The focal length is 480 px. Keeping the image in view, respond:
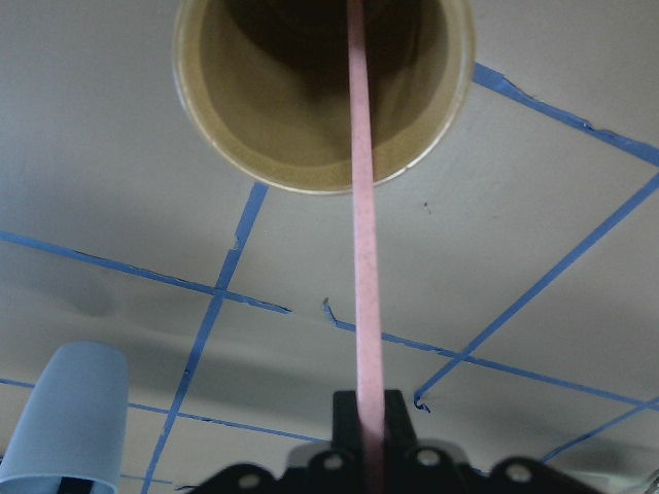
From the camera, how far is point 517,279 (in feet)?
1.263

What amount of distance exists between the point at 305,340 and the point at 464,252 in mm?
173

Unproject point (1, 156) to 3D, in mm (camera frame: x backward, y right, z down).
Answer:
(-305, -211, -58)

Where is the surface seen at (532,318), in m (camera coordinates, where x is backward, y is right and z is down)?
(-0.422, 0.177, 0.063)

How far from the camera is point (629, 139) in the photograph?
0.956 feet

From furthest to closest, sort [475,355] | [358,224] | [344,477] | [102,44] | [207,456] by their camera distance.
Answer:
1. [207,456]
2. [475,355]
3. [102,44]
4. [358,224]
5. [344,477]

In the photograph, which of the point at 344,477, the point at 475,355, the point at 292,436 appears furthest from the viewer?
the point at 292,436

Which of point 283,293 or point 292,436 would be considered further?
point 292,436

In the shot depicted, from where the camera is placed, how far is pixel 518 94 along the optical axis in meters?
0.272

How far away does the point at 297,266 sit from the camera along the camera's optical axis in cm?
37.6

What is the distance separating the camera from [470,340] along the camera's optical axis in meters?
0.446

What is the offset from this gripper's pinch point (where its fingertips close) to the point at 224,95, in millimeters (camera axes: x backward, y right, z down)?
(-9, -49, -111)

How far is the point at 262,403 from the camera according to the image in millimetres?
541

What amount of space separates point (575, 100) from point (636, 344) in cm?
28.8

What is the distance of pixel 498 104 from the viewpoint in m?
0.276

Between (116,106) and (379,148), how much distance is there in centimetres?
18.6

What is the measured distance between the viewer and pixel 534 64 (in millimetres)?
259

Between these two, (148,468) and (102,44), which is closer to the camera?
(102,44)

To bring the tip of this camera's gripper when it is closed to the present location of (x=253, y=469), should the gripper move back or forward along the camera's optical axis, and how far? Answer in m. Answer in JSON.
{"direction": "back", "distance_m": 0.054}

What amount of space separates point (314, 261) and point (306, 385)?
0.634ft

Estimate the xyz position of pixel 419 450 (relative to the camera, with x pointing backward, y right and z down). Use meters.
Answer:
(-0.115, 0.021, 0.049)

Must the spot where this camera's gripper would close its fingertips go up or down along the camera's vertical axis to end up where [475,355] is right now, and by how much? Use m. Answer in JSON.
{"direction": "down", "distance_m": 0.048}

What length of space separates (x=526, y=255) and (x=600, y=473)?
0.507 m

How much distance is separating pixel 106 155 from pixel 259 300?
0.547ft

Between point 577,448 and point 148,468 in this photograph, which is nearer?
point 577,448

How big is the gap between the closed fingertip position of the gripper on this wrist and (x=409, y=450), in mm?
45

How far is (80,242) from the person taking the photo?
360mm
